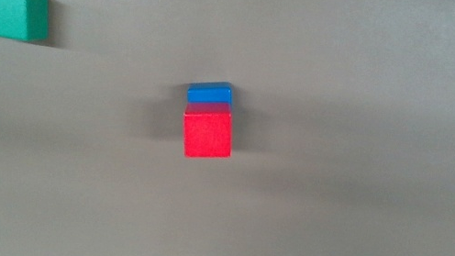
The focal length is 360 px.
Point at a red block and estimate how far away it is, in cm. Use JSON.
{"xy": [205, 120], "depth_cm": 36.0}
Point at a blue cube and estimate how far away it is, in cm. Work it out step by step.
Location: (202, 93)
Endpoints: (187, 93), (231, 93)
Span in pixels = 231 - 187 = 44 px
True span ≈ 5.0 cm
Depth = focal length × true span / span in pixels = 360 × 5.0 / 44 = 40.9 cm
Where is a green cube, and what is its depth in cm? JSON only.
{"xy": [12, 13], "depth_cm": 36.7}
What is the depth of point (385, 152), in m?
0.478
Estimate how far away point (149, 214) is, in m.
0.505
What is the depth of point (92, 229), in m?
0.513
